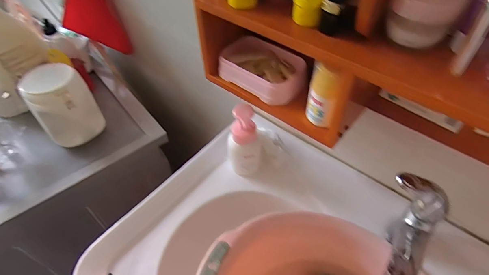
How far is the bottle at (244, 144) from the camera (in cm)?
58.6
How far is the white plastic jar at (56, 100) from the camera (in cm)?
72.4
